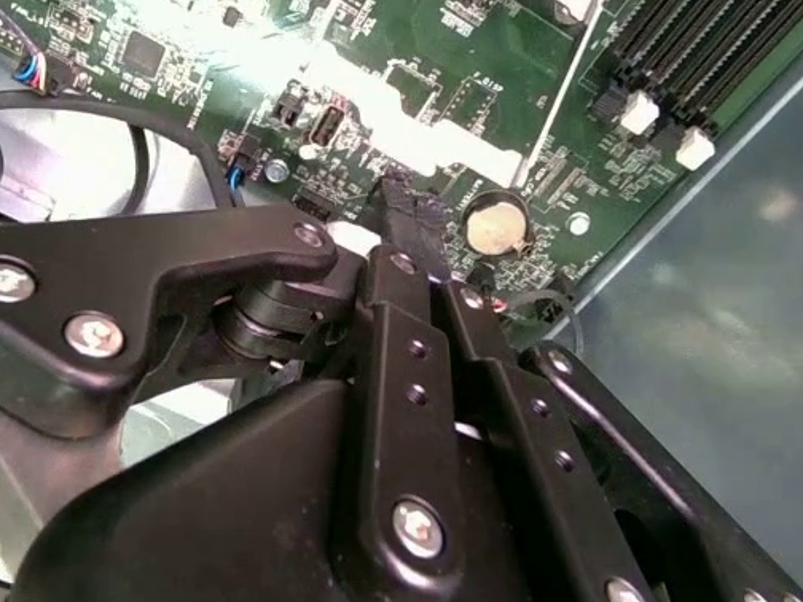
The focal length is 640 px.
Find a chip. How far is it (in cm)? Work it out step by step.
Position in the image: (142, 54)
Edge pixels: (125, 48), (161, 60)
Apparent span = √((161 - 125)² + (60 - 48)²) = 38 px
Actual span ≈ 1.1 cm
Depth = focal length · actual span / apparent span = 640 · 1.1 / 38 = 18.5 cm
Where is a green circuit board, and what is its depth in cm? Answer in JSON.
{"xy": [195, 27], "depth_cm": 18.4}
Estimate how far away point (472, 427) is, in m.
0.10
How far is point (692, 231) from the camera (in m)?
0.19
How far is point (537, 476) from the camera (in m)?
0.08
